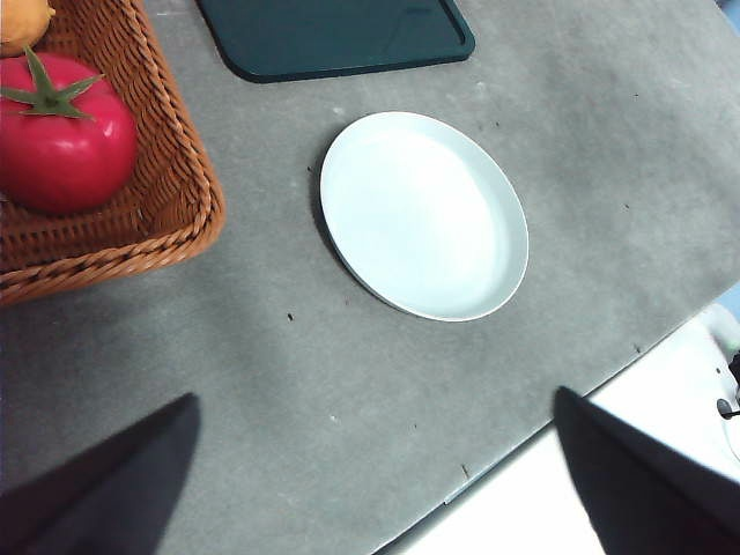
check: width of the plate < 9.9 cm?
1: No
2: Yes
-> 1
Work out how far the tomato seen at (67, 150) is from the basket seen at (165, 216).
1: 2.4 cm
2: 4.0 cm
3: 6.8 cm
4: 1.4 cm
-> 3
What's the range from the camera to the basket?
1: 31.4 cm
2: 49.5 cm
-> 1
